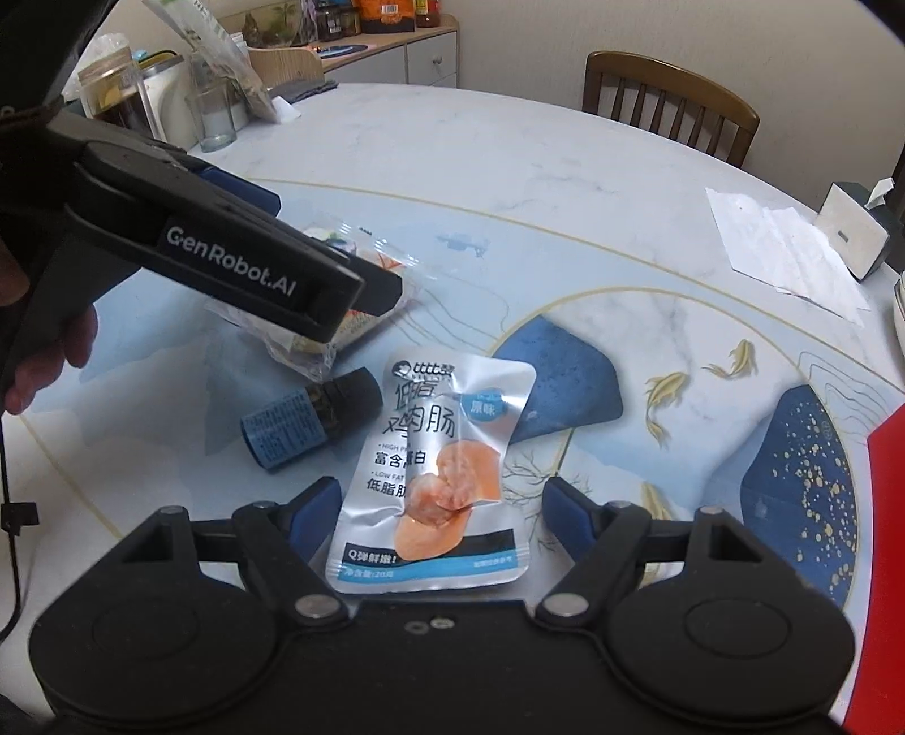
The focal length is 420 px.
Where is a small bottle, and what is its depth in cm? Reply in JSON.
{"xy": [312, 417], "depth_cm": 16.5}
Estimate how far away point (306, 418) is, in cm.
16.4
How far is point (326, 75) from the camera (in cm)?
53.4
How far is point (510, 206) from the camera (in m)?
0.290
